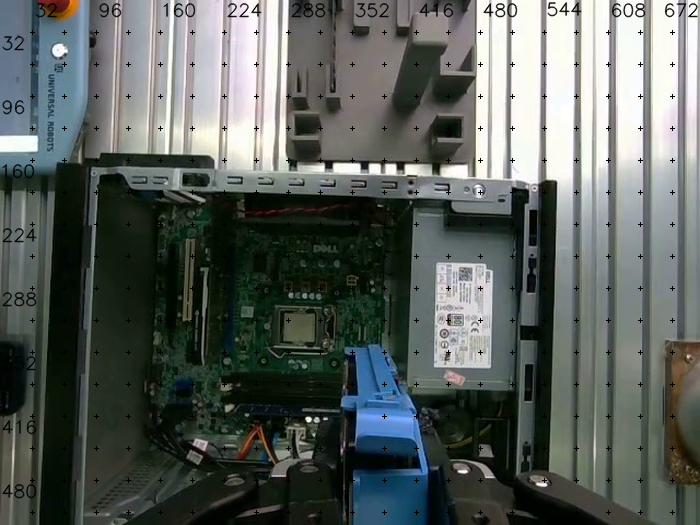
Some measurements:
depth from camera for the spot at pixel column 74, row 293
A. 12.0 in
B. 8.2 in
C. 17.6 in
A
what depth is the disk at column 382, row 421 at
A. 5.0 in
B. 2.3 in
A
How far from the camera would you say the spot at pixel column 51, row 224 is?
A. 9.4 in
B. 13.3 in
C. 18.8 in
C
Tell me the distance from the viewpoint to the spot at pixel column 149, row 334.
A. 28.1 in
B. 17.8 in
B
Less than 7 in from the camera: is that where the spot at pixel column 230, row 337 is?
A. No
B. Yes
A
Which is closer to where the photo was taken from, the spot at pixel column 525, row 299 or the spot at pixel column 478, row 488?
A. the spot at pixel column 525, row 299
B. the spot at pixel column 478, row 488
B
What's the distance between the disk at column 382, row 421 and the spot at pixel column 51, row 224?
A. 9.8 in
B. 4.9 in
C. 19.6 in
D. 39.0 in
C
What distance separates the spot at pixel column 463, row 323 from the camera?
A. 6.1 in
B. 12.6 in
B
